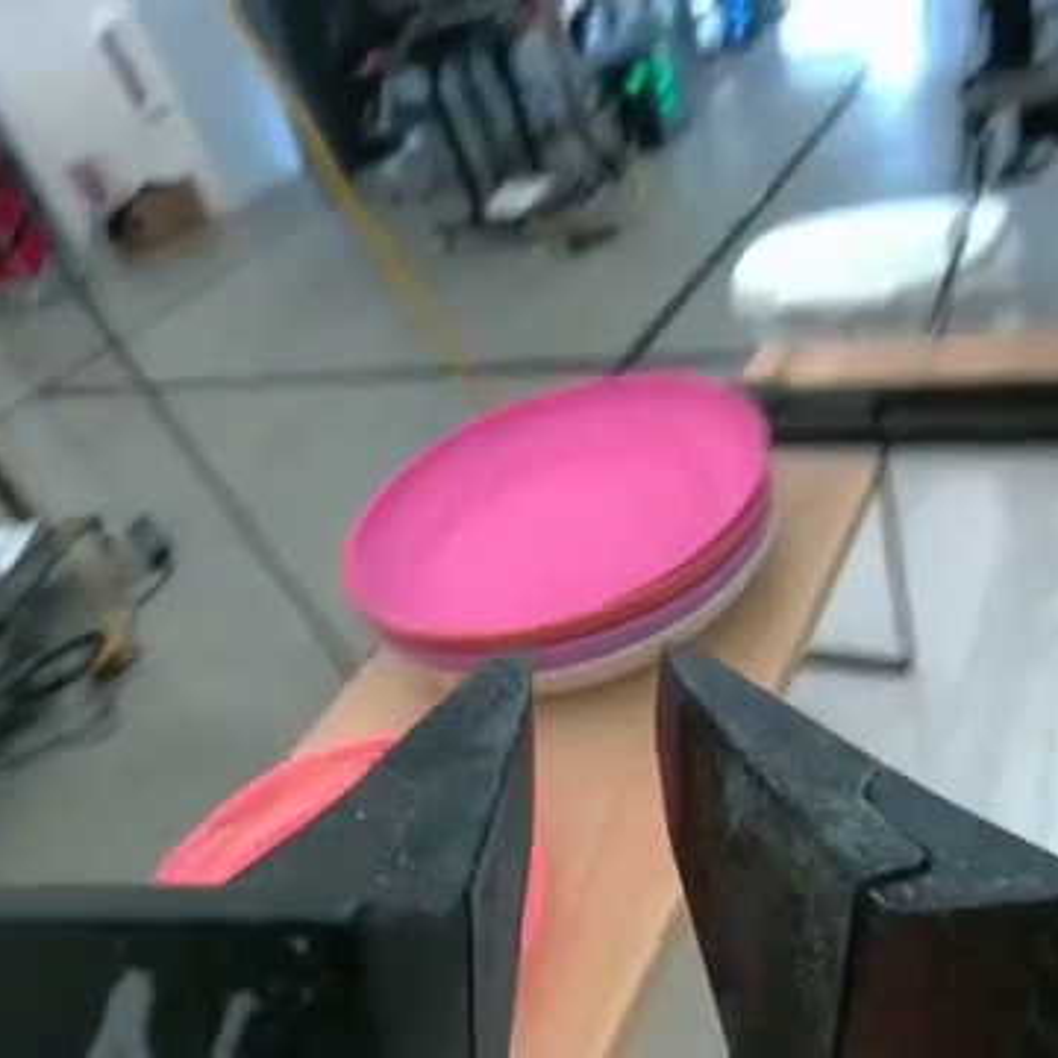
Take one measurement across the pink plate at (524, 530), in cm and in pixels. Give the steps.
Actual size ≈ 18.9 cm
Edge pixels: (346, 583), (766, 449)
Size in pixels = sqrt((766 - 346)^2 + (583 - 449)^2) = 441 px
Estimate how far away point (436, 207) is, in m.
4.660
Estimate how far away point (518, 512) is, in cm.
47.0
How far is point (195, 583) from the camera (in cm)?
270.7
